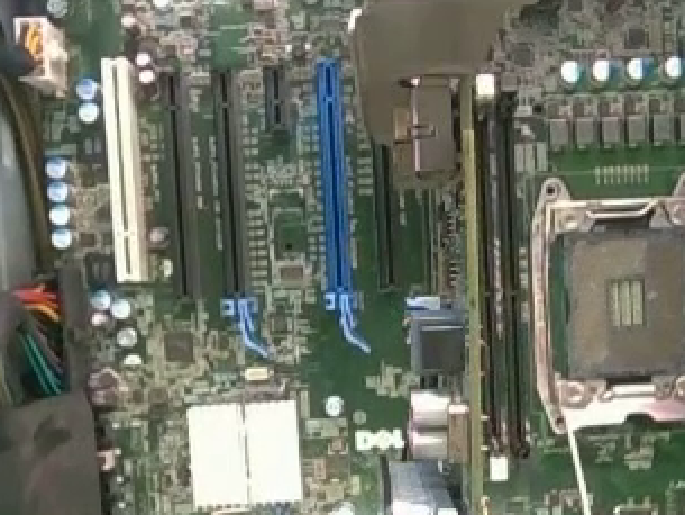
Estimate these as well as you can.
Q1. What is the depth value of the square silvery processor socket at (x=638, y=288)?
A: 16.8 cm B: 24.4 cm C: 11.6 cm D: 35.3 cm
A1. D

Q2. Give me the depth of the green motherboard at (x=234, y=279).
A: 35.7 cm B: 147.4 cm C: 299.4 cm D: 72.6 cm
A2. A

Q3. What's the as-the-crow-flies distance from the point at (x=340, y=273) to the green motherboard at (x=234, y=279)?
A: 4.2 cm B: 6.0 cm C: 8.6 cm D: 3.0 cm
A3. A

Q4. What is the depth value of the point at (x=99, y=151)?
A: 36.2 cm B: 71.1 cm C: 18.4 cm
A4. A

Q5. Range to the point at (x=313, y=95)?
A: 24.9 cm B: 36.1 cm
A5. B

Q6. How far is the point at (x=340, y=273) from me, looking through this camera?
A: 35.6 cm B: 17.1 cm C: 8.2 cm
A6. A

Q7. Work out how far the point at (x=665, y=396) is from the camera's viewpoint.
A: 23.4 cm B: 51.7 cm C: 34.8 cm
A7. C

Q8. what is distance between the square silvery processor socket at (x=638, y=288) and the point at (x=340, y=106)
A: 30.3 cm B: 9.5 cm C: 20.6 cm D: 14.0 cm
A8. D

